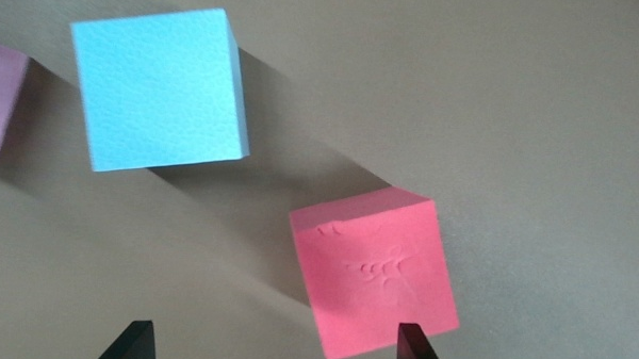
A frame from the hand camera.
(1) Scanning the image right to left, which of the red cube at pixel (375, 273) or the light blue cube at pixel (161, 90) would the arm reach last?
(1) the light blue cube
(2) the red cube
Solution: (1) the light blue cube
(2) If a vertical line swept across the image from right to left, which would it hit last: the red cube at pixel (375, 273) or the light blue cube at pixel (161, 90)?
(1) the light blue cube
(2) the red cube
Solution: (1) the light blue cube
